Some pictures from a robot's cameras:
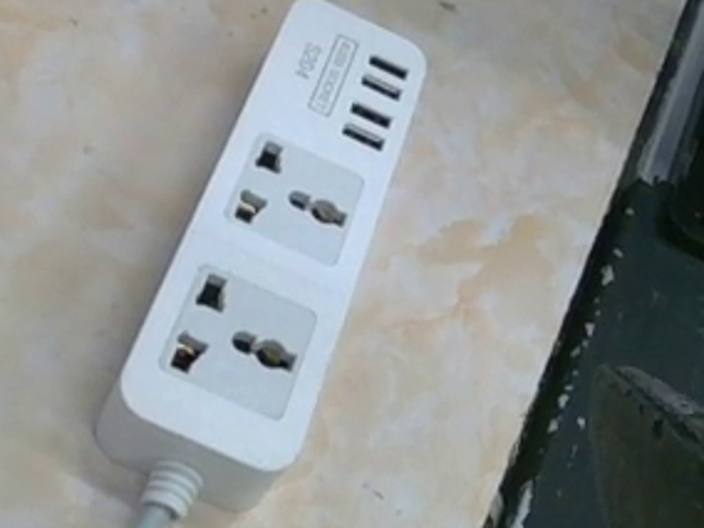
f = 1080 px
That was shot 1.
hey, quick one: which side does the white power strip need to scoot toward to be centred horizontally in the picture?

Right

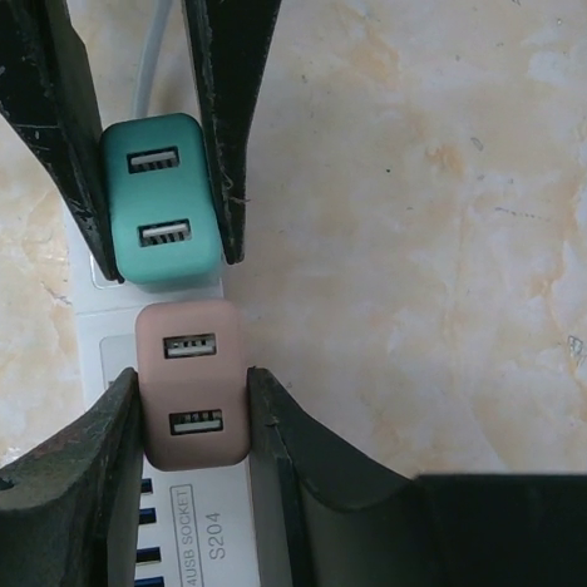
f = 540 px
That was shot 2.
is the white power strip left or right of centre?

Left

